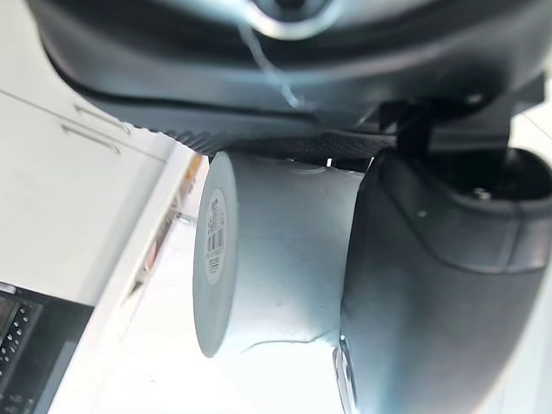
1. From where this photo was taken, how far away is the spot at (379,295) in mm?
About 58 mm from the camera.
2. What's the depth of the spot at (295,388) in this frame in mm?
Looks like 139 mm.
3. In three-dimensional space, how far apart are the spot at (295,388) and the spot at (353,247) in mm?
About 115 mm, straight-line.
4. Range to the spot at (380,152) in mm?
Roughly 60 mm from the viewpoint.
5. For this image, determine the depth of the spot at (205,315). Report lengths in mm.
Close to 83 mm.
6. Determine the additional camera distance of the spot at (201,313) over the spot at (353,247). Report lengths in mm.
Looks like 20 mm.
